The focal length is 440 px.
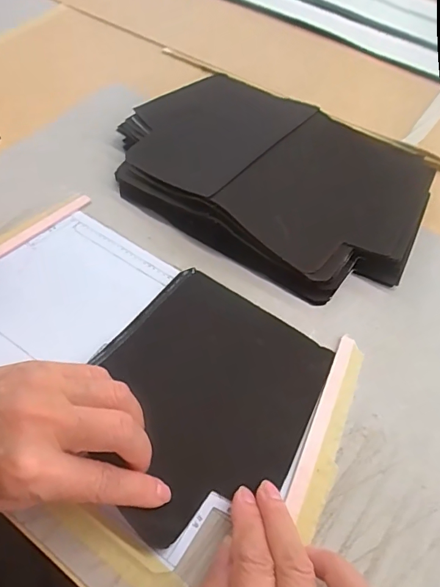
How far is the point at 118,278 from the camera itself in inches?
13.76

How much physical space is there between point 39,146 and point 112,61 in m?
0.21

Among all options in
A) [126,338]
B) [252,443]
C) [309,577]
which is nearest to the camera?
[309,577]

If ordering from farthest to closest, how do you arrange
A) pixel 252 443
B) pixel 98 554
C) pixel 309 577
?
1. pixel 252 443
2. pixel 98 554
3. pixel 309 577

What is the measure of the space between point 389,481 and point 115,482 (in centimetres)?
16.9

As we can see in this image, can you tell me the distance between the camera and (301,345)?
32.3 centimetres

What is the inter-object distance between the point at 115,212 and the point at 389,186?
250mm

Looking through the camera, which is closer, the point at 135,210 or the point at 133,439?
the point at 133,439

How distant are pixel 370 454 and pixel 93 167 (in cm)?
34.2

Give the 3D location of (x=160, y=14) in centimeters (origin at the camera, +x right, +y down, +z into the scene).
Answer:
(-8.1, -37.6, 58.4)

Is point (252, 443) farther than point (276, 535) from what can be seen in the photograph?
Yes

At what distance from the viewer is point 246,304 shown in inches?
13.28

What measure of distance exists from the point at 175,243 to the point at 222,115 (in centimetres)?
14.3

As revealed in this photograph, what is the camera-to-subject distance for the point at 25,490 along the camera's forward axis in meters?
0.21

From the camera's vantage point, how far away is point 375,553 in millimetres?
255

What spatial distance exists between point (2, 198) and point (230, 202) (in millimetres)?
215

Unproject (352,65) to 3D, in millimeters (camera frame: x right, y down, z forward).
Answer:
(144, -247, 472)

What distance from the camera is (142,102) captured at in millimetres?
437

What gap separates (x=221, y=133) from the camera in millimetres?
403

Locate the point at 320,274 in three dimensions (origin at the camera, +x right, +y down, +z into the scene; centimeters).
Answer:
(7.9, -1.5, 34.3)

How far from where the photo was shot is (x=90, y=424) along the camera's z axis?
0.22m

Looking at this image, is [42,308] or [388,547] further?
[42,308]

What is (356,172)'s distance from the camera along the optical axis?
1.313 feet
